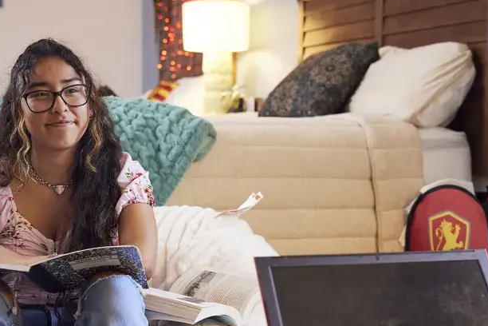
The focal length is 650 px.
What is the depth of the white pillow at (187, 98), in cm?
390.4
